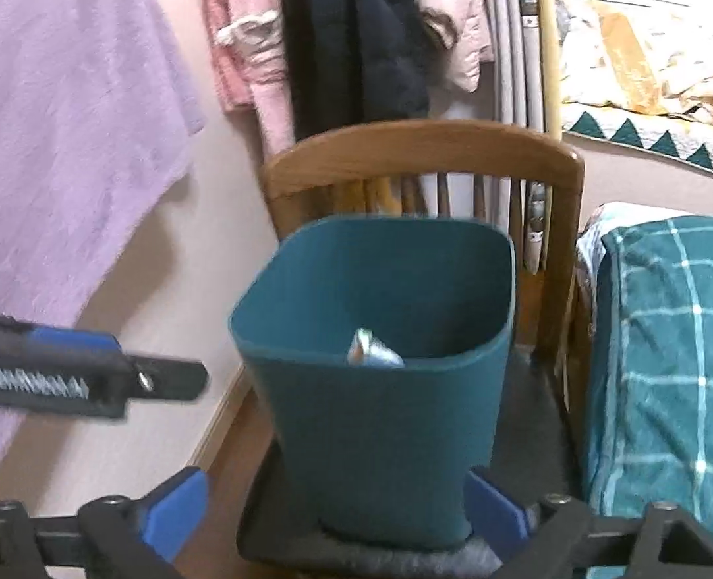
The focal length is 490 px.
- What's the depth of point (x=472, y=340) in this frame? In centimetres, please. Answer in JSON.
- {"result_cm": 53.4}
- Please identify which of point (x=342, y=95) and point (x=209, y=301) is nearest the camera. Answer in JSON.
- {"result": "point (x=342, y=95)"}
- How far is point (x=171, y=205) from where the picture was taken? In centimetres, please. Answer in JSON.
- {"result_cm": 103.4}
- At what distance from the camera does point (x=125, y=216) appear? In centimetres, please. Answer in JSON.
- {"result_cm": 68.4}
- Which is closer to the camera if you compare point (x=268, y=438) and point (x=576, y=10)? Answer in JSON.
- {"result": "point (x=268, y=438)"}
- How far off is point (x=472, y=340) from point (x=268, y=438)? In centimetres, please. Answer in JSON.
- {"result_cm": 87.8}
